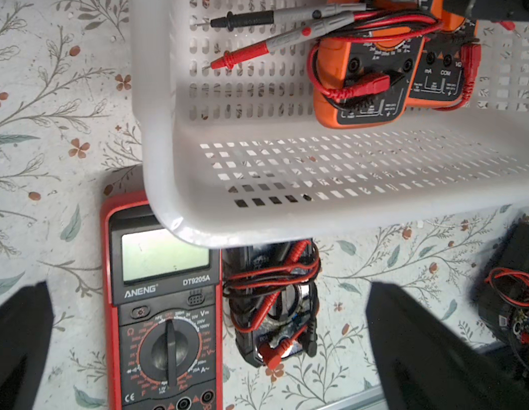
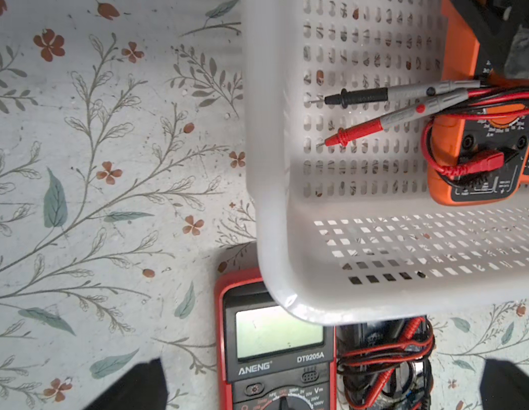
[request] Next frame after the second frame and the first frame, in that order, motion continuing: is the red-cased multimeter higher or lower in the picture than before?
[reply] higher
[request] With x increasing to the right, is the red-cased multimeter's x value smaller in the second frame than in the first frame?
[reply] no
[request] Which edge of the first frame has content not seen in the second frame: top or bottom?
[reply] bottom
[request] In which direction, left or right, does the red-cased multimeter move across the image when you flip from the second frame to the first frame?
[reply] left
